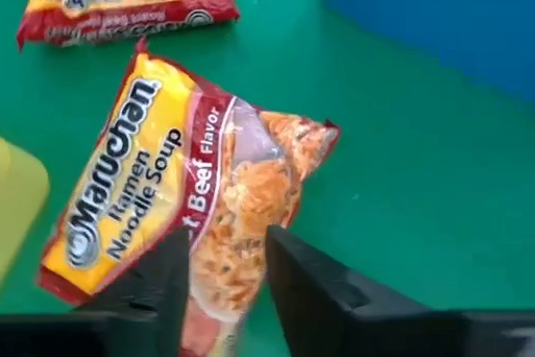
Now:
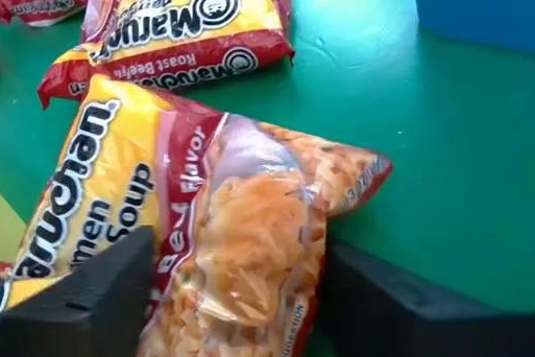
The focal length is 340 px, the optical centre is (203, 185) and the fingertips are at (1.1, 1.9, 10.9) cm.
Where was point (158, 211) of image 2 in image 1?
[182, 163]
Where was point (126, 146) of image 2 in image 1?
[164, 115]
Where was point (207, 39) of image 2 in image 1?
[174, 1]
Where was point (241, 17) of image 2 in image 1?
out of view
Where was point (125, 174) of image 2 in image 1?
[162, 135]
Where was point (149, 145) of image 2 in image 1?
[181, 116]
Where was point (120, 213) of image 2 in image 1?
[155, 161]
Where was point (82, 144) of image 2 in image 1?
[132, 109]
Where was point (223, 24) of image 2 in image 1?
out of view
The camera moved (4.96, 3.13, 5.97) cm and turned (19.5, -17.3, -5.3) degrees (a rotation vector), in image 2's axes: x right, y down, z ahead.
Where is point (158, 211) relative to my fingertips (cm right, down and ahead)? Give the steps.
Same point in image 1: (182, 163)
Lens distortion: small
Corrected for the turn = (182, 163) rotated by (-19.5, 17.3, 5.3) degrees = (285, 286)
Disparity in x = 285 - 158 = 127 px
Pixels from centre = 285 - 203 = 82 px
Depth = (focal length × move right - pixels from centre × move ahead) / disparity = (340 × 4.96 - 82 × 5.97) / 127 = (1686.4 - 489.54) / 127 = 1196.86 / 127 = 9.4 cm
Right of the camera = (x - centre x) × depth / focal length = (158 - 203) × 9.4 / 340 = -1.2 cm
Down from the camera = (y - centre y) × depth / focal length = (211 - 185) × 9.4 / 340 = 0.7 cm
From the fingertips = (right, down, depth) - fingertips = (-1.2, 0.7, 9.4) - (1.1, 1.9, 10.9) = (-2.3, -1.2, -1.5) cm
Between the fingers? maybe
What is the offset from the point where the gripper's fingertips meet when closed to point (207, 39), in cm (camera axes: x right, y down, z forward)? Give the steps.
Same point in image 1: (174, 1)
Lens distortion: small
Corrected for the turn = (174, 1) rotated by (-19.5, 17.3, 5.3) degrees = (287, 132)
Disparity in y = 132 - 39 = 93 px
Pixels from centre = 132 - 185 = -53 px
Depth = (focal length × move down - pixels from centre × move ahead) / disparity = (340 × 3.13 - (-53) × 5.97) / 93 = (1064.2 - (-316.41)) / 93 = 1380.61 / 93 = 14.8 cm
Right of the camera = (x - centre x) × depth / focal length = (207 - 203) × 14.8 / 340 = 0.2 cm
Down from the camera = (y - centre y) × depth / focal length = (39 - 185) × 14.8 / 340 = -6.4 cm
From the fingertips = (right, down, depth) - fingertips = (0.2, -6.4, 14.8) - (1.1, 1.9, 10.9) = (-0.9, -8.3, 3.9) cm
Between the fingers? no
